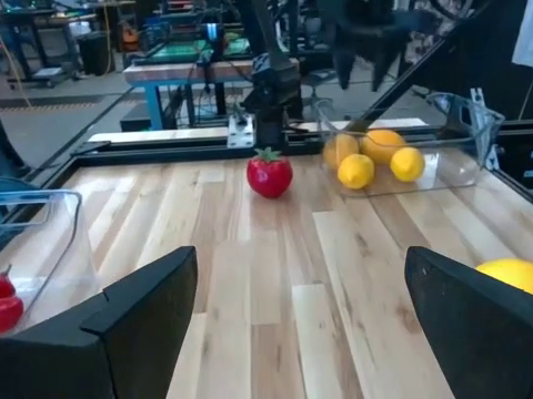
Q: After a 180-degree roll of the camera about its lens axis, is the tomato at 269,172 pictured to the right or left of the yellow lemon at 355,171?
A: Right.
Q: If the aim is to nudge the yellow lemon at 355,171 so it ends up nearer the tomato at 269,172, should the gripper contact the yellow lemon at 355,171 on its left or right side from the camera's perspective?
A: Right.
